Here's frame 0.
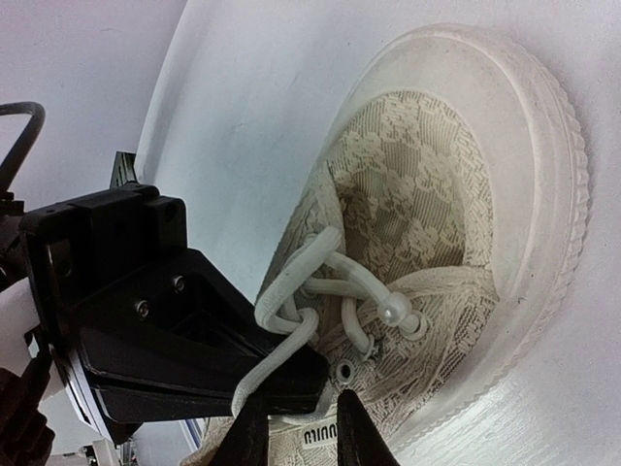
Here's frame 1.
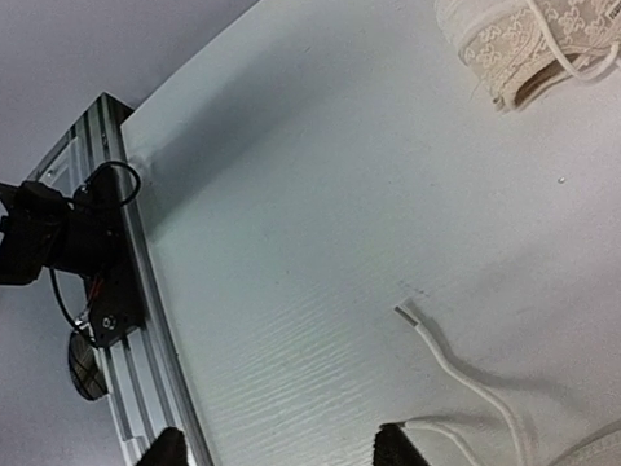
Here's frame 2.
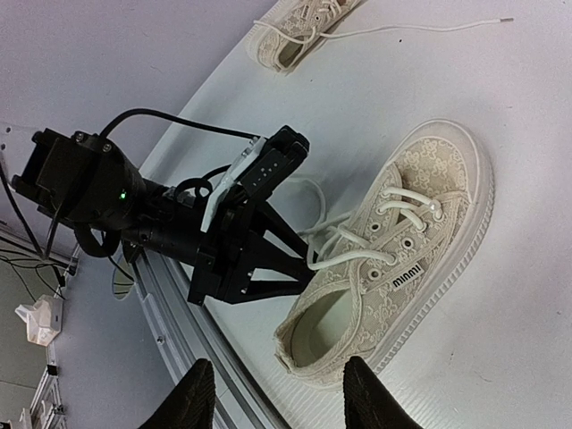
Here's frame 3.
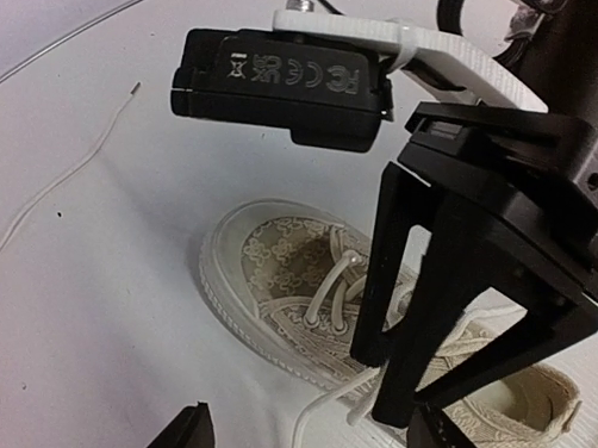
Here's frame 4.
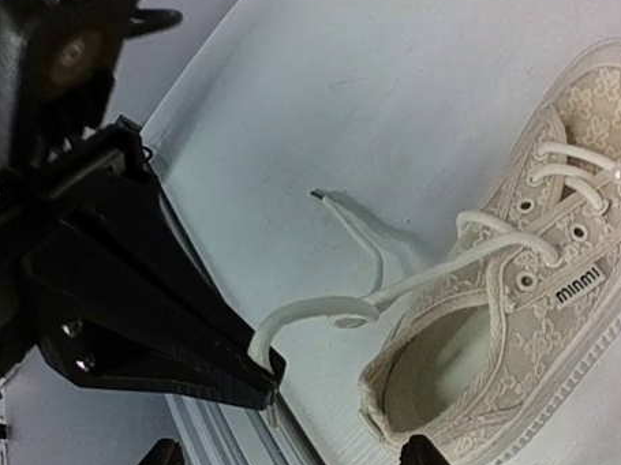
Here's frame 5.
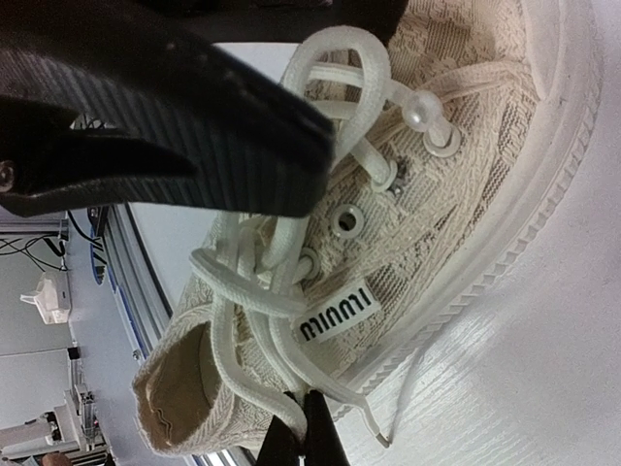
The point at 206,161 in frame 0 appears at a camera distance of 306mm.
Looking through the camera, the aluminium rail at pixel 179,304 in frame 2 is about 382mm away.
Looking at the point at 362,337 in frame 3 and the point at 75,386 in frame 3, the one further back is the point at 75,386 in frame 3.
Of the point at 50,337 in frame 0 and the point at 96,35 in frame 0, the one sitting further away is the point at 96,35 in frame 0.
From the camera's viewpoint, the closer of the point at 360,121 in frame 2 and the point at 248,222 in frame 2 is the point at 248,222 in frame 2.
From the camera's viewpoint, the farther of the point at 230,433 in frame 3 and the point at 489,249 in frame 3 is the point at 230,433 in frame 3.
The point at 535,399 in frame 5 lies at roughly 91mm from the camera.
